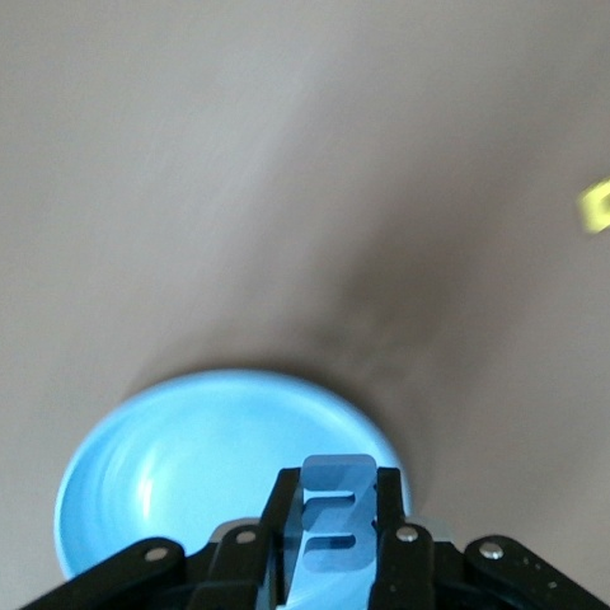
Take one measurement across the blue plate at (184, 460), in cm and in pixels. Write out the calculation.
Actual size ≈ 16.8 cm
Edge pixels: (55, 518), (342, 400)
Size in the image = √((342 − 55)² + (518 − 400)²) = 310 px
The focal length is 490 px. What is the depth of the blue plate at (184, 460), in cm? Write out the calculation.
Depth = focal length × actual size ÷ size in the image = 490 × 16.8 ÷ 310 = 26.6 cm
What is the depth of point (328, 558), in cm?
14.6
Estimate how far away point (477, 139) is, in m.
0.261
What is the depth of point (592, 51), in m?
0.255
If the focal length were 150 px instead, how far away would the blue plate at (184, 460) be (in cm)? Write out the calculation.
Depth = focal length × actual size ÷ size in the image = 150 × 16.8 ÷ 310 = 8.1 cm
